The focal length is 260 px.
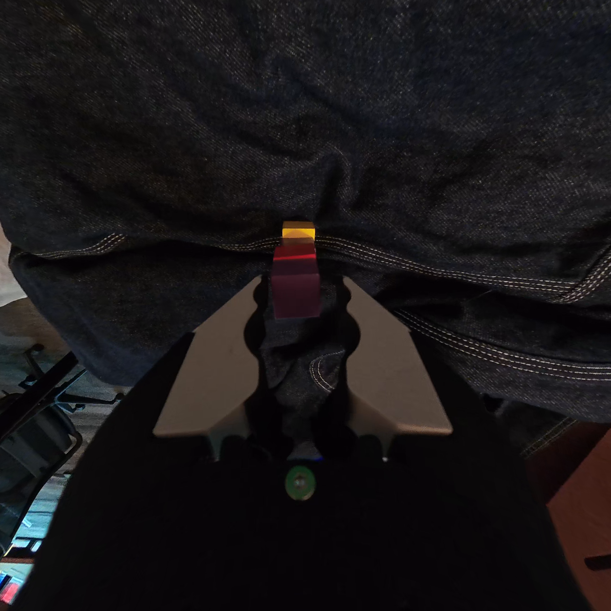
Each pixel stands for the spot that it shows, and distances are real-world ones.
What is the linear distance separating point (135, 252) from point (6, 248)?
196 millimetres

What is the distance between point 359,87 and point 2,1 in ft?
0.66

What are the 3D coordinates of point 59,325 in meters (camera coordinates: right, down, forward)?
(-0.231, 0.019, 0.241)

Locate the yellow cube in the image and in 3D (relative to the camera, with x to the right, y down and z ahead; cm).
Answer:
(297, 229), at (-0.6, -5.6, 19.1)

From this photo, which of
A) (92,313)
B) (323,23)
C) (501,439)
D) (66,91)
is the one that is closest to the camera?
(501,439)

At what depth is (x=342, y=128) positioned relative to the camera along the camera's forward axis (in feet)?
0.53

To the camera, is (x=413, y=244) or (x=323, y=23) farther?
(x=413, y=244)

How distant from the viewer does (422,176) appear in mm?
168

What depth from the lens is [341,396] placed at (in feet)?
0.26

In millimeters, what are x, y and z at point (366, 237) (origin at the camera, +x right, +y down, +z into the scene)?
(46, -51, 191)

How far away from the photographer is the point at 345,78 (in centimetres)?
13.7

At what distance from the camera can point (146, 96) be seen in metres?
0.15

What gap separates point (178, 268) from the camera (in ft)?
0.66

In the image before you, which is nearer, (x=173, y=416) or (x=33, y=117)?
(x=173, y=416)

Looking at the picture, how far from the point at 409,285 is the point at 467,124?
0.10 m

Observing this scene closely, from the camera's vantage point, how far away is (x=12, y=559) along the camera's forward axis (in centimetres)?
222.0

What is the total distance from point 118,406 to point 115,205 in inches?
6.22

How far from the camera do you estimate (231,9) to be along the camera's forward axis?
12.8 centimetres
